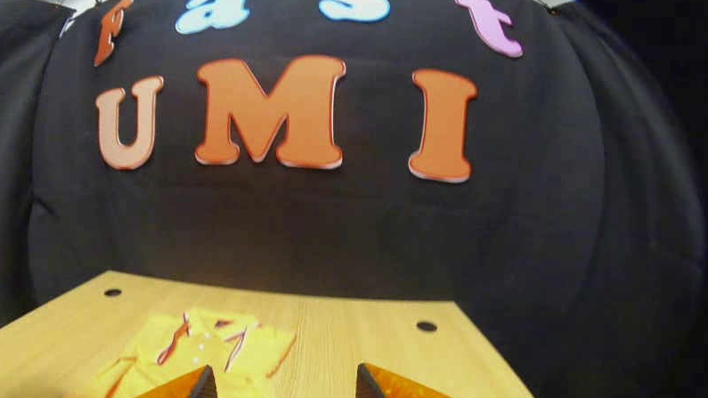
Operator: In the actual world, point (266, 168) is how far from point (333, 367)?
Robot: 49.5 cm
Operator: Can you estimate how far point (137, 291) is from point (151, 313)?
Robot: 17.1 cm
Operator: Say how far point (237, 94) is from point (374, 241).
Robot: 51.5 cm
